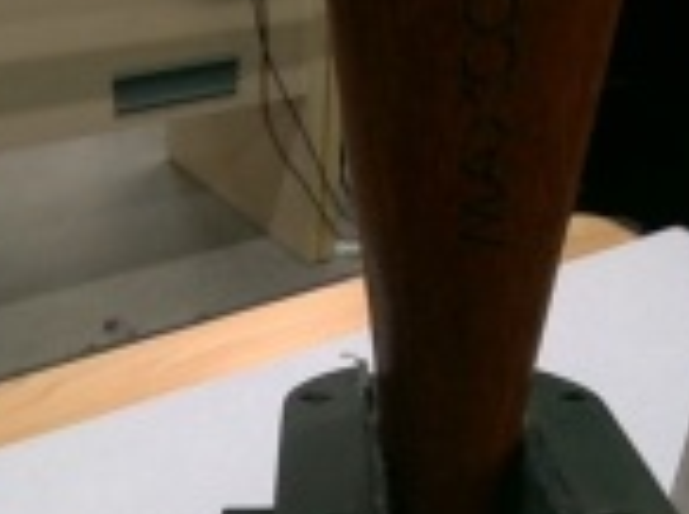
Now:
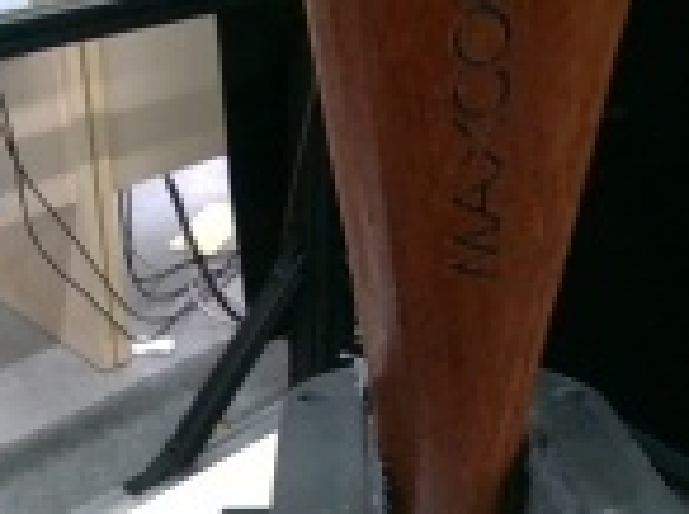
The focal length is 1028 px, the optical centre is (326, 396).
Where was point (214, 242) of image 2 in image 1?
hidden
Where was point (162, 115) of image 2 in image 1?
hidden
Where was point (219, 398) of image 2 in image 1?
hidden
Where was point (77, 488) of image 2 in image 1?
hidden
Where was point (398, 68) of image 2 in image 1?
on the gripper
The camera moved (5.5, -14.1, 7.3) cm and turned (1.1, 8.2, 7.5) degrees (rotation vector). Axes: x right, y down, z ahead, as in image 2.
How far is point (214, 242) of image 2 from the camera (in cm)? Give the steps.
Match in image 1: hidden, so can't triangulate
Depth ≈ 202.9 cm
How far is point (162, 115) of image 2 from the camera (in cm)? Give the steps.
Match in image 1: hidden, so can't triangulate
Depth ≈ 164.5 cm
